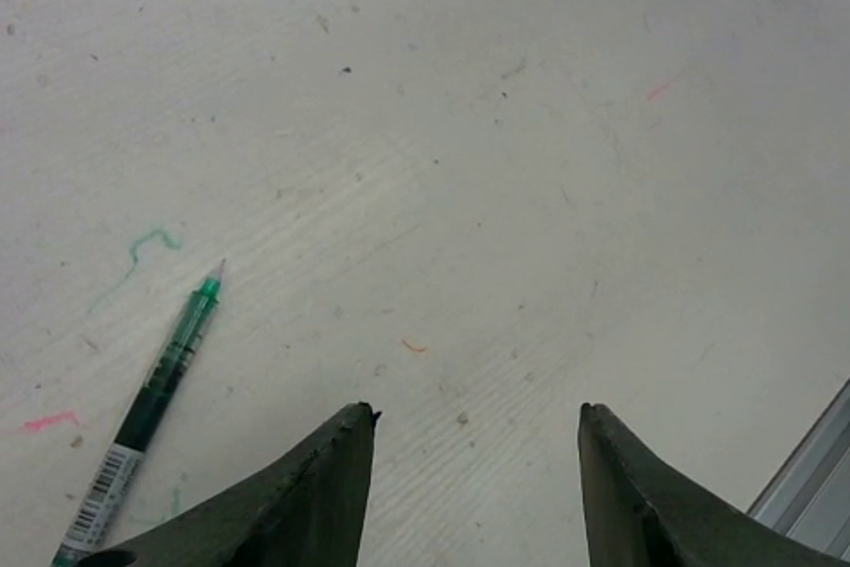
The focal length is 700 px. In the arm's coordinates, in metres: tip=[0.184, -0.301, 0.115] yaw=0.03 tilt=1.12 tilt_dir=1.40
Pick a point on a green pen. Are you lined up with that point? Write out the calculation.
Green pen: pixel (157, 384)
Spot straight below the gripper: (379, 436)
Gap right in the picture ≈ -0.072 m
Gap up in the picture ≈ 0.013 m
Picture right, in the arm's axes = (cos(yaw), sin(yaw)) = (cos(0.03), sin(0.03)) = (1.000, 0.030)
Picture up, in the arm's axes = (-sin(yaw), cos(yaw)) = (-0.030, 1.000)
Move = gap right * picture right + gap up * picture up = -0.072 * (1.000, 0.030) + 0.013 * (-0.030, 1.000) = (-0.072, 0.011) m
New position = tip + move = (0.184, -0.301) + (-0.072, 0.011) = (0.112, -0.290) m
Distance to move = sqrt((-0.072)^2 + 0.011^2) = 0.073 m
Lined up (within 0.02 m)? 0.073 >= 0.02, so no
